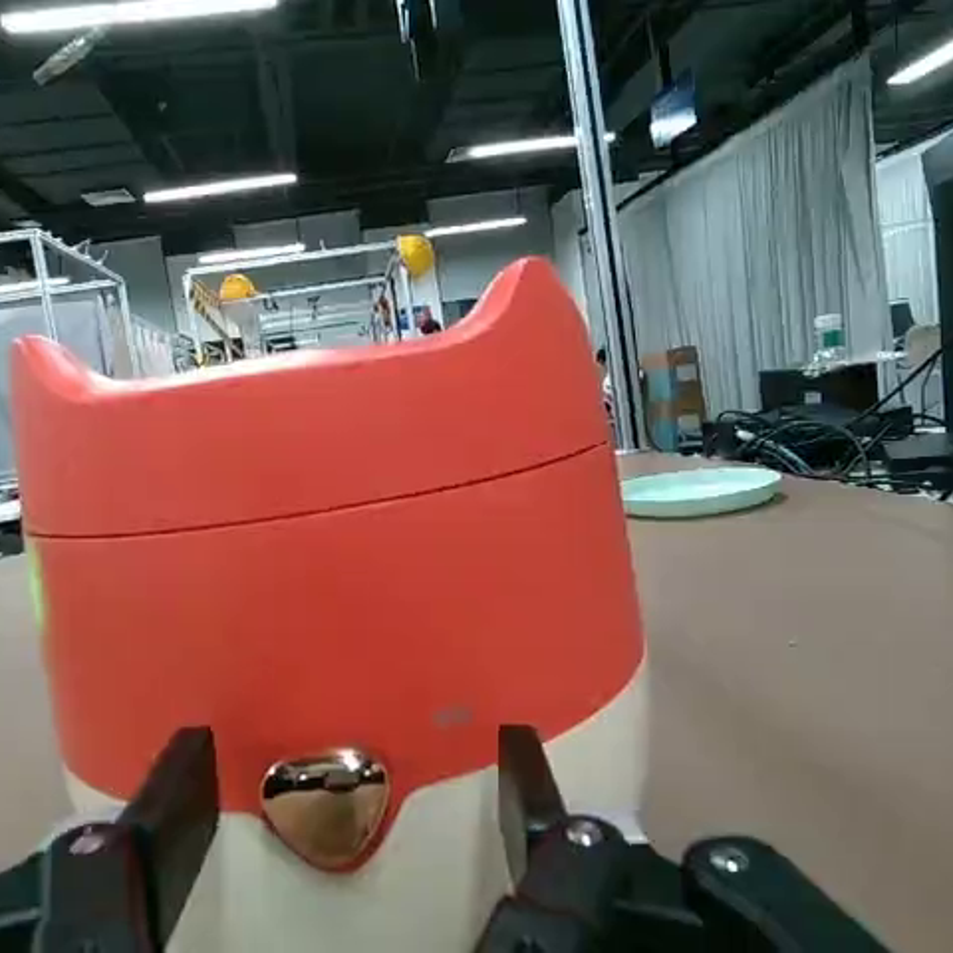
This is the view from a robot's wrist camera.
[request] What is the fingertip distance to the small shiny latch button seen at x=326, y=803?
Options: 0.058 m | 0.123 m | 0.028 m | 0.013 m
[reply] 0.013 m
